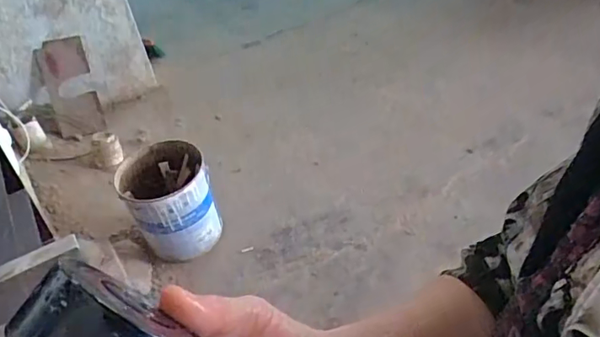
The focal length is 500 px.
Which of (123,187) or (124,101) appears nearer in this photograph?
(123,187)

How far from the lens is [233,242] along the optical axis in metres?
1.79

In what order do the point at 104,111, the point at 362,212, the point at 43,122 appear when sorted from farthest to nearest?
the point at 104,111 > the point at 43,122 > the point at 362,212

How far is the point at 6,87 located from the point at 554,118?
2.26 m

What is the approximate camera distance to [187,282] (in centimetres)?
168.5

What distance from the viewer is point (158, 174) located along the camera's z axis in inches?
67.07

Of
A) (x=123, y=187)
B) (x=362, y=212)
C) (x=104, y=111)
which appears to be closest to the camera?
(x=123, y=187)

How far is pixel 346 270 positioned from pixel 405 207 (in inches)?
13.37

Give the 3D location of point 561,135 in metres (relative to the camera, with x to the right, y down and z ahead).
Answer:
(1.007, -0.128, 1.927)

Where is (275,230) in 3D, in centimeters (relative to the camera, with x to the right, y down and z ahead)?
(-8.5, 22.0, 178.2)

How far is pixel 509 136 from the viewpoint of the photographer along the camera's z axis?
1931 mm

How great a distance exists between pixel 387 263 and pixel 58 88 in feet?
5.54

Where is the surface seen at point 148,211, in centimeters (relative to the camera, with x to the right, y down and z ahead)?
(-47.6, 13.7, 157.8)

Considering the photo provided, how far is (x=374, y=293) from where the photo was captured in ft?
5.24

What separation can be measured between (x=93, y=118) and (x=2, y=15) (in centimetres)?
56.4

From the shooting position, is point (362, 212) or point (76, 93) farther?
point (76, 93)

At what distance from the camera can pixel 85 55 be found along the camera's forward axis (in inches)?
93.00

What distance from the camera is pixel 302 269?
65.51 inches

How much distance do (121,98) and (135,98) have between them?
90 mm

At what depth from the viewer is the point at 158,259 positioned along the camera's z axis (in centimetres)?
175.6

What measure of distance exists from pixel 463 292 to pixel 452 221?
4.875 ft

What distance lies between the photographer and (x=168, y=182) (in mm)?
1730

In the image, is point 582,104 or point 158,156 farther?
point 582,104
